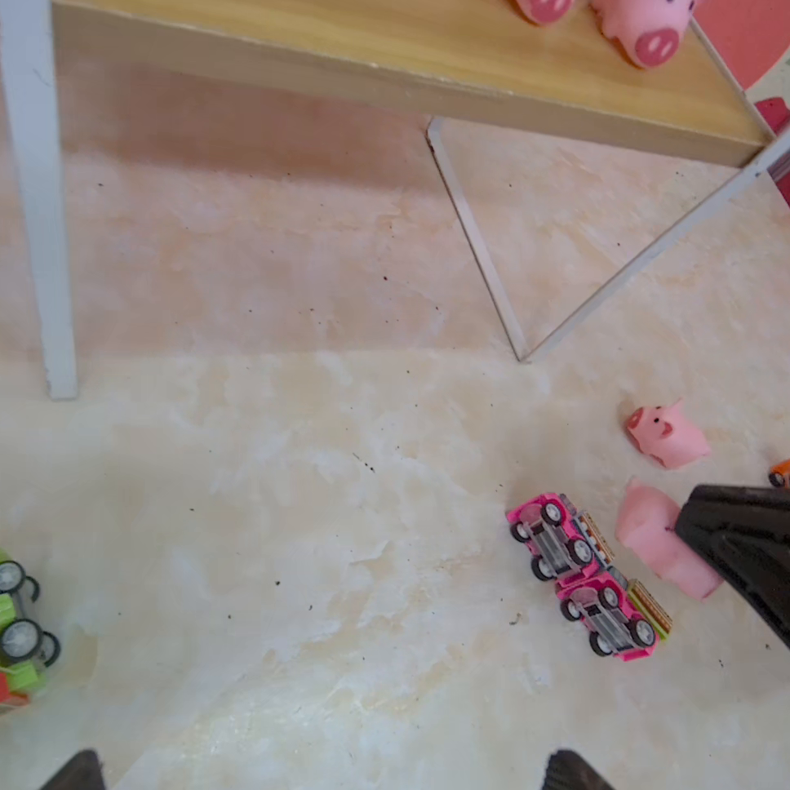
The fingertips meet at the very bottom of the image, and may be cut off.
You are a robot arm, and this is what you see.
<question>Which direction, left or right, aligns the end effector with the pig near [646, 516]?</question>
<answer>right</answer>
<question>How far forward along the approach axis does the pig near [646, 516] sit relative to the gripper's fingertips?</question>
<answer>11 cm</answer>
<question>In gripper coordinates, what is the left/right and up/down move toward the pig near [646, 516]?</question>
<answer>12 cm right, then 2 cm down</answer>
